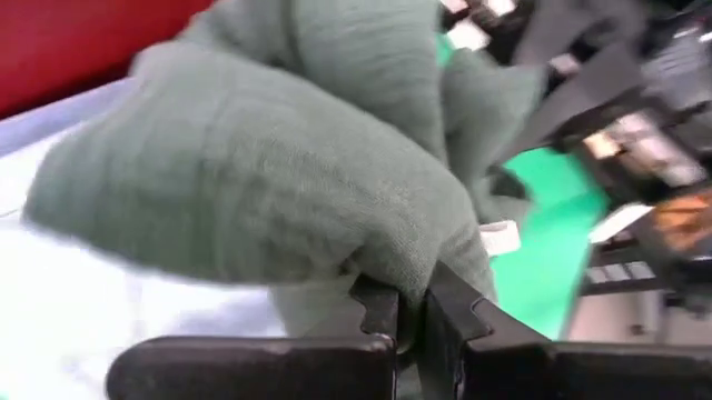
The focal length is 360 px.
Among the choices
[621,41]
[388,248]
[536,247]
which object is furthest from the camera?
[536,247]

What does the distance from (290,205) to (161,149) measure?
0.036 m

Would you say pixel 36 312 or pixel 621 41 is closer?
pixel 621 41

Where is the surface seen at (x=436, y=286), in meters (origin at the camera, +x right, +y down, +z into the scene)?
(0.017, 0.018, 0.079)

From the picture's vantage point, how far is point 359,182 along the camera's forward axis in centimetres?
8.5

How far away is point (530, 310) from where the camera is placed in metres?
0.504

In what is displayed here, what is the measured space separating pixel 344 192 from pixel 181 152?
0.042m

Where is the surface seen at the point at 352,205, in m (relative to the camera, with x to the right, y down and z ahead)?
(-0.002, 0.000, 0.083)

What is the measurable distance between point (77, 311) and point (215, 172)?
0.272 m

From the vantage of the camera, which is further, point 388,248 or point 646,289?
point 646,289

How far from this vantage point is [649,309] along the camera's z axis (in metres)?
2.248

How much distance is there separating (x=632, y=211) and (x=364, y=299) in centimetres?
74.2

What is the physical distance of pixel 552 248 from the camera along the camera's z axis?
57.4 centimetres

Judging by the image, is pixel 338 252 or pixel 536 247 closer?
pixel 338 252

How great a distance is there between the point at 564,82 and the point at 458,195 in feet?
0.419

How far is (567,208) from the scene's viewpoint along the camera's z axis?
62.8cm

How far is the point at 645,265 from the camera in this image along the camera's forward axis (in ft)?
2.379

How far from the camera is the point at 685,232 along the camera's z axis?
116.3cm

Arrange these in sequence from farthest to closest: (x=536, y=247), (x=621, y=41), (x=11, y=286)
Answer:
(x=536, y=247), (x=11, y=286), (x=621, y=41)

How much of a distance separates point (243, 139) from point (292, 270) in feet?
0.116

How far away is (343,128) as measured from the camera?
0.294 ft

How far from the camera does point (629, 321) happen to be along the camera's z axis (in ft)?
7.037

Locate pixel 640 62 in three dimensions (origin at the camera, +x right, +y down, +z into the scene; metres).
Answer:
(0.135, -0.068, 0.171)
